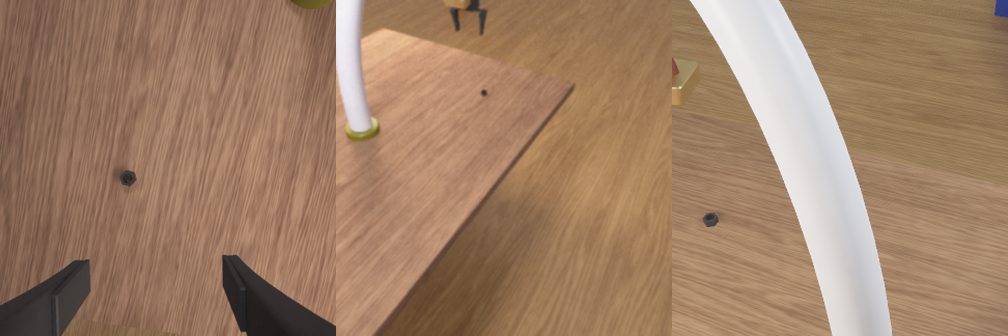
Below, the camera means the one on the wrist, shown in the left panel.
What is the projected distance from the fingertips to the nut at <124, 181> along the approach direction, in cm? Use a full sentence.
The approach depth from the fingertips to the nut at <124, 181> is about 17.1 cm.
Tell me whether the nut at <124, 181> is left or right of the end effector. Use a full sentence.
With the gripper as reference, the nut at <124, 181> sits to the left.
